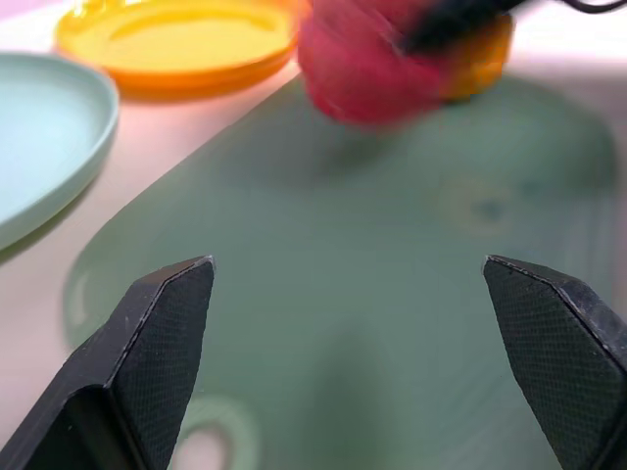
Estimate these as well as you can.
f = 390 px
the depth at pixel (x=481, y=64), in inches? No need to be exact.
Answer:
9 inches
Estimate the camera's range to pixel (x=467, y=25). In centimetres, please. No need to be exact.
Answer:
15 centimetres
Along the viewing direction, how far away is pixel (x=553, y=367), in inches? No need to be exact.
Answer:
3 inches
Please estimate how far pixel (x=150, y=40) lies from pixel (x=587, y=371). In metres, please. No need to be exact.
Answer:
0.37 metres
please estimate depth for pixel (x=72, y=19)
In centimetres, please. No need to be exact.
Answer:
31 centimetres
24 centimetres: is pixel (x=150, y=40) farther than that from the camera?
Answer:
Yes
